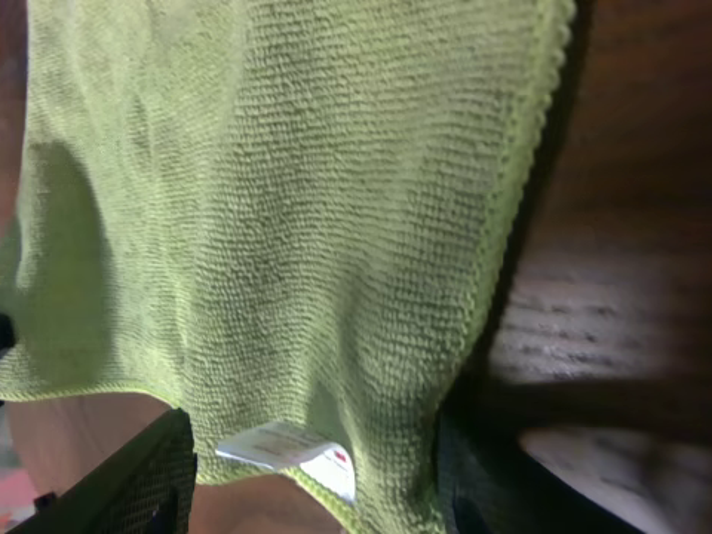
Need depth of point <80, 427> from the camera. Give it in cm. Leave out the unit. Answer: 34.6
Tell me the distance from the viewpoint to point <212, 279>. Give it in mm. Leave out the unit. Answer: 118
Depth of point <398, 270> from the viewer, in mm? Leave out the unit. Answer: 89
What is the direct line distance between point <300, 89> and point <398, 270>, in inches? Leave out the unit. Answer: 1.7
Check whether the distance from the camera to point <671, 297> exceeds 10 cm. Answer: No
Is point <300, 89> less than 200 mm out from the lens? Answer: Yes
